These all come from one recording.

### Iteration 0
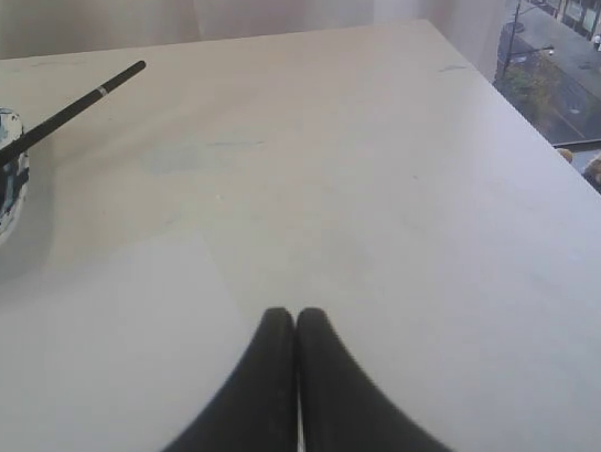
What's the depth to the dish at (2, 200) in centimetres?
37.9

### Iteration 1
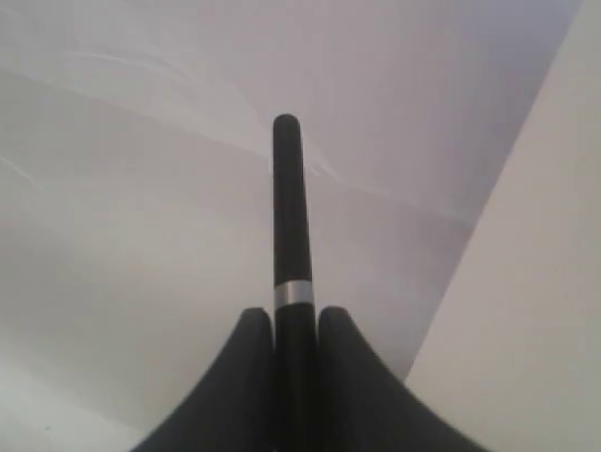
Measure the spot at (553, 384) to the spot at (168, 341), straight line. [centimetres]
30.3
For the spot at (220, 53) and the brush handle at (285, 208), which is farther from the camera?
spot at (220, 53)
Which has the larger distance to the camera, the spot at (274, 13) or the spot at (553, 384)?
spot at (274, 13)

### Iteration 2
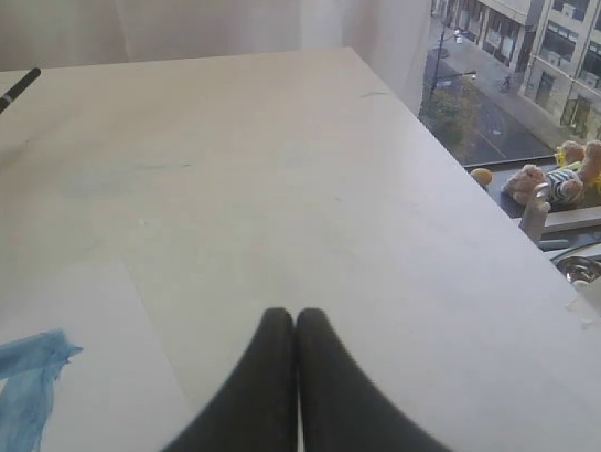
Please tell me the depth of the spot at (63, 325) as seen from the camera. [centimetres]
32.5
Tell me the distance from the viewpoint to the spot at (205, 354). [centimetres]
31.0
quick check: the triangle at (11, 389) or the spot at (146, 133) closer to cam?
triangle at (11, 389)
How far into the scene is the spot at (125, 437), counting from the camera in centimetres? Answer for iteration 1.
46.3
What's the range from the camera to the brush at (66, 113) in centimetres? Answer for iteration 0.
44.8
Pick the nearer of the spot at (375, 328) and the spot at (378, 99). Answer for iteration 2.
spot at (375, 328)
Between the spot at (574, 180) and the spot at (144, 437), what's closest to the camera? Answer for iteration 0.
spot at (144, 437)
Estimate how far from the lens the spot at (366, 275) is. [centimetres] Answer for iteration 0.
34.4
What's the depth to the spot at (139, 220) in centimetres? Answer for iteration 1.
42.8
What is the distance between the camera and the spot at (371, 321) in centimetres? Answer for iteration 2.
33.3
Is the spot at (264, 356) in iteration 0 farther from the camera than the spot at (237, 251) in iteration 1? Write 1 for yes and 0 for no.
0
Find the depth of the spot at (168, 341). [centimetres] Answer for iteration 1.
44.7
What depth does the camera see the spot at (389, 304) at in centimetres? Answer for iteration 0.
32.4
